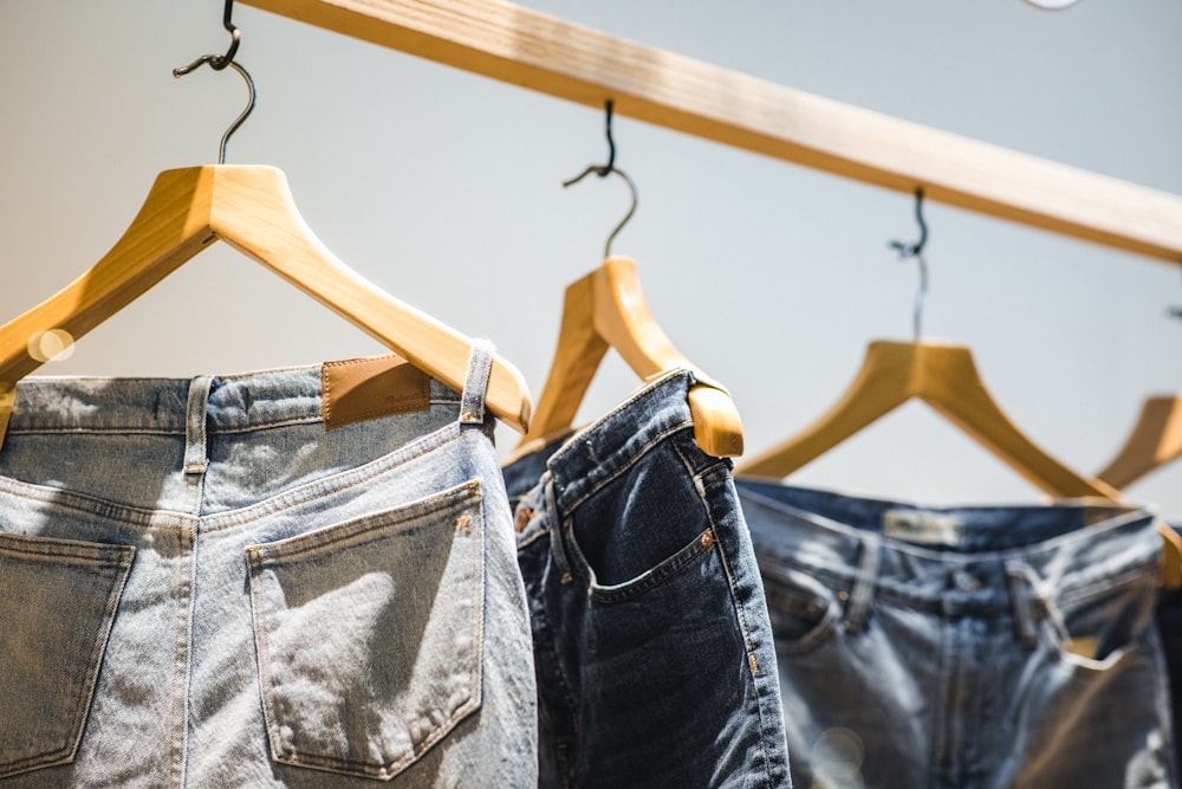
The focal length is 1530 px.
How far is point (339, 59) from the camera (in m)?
1.378
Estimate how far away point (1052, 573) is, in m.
1.205
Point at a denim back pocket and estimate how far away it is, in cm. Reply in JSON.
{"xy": [370, 634], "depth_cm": 91.3}
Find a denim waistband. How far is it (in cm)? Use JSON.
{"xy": [952, 547], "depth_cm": 124.6}
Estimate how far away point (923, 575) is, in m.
1.202
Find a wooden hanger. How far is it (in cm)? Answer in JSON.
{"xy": [945, 396], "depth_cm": 125.0}
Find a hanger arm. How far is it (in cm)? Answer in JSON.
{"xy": [345, 291], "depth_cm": 94.0}
